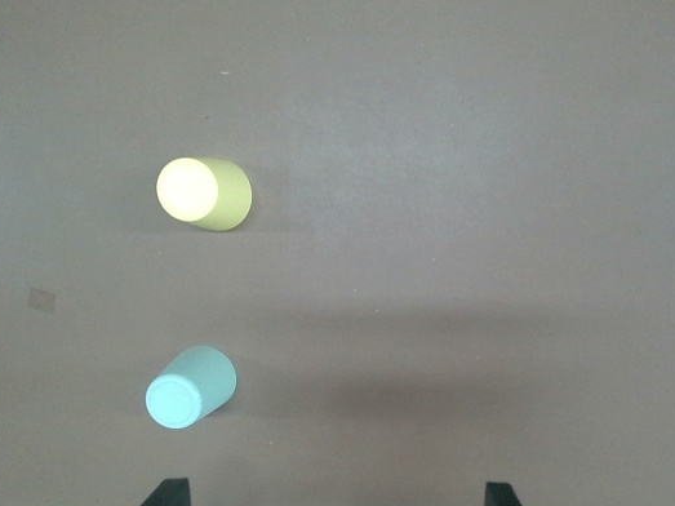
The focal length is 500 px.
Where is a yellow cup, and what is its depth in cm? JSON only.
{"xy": [205, 192], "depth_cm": 44.7}
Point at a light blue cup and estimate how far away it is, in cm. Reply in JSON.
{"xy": [196, 384], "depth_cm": 48.7}
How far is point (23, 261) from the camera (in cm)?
54.7
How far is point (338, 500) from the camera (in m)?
0.583
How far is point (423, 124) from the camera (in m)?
0.509
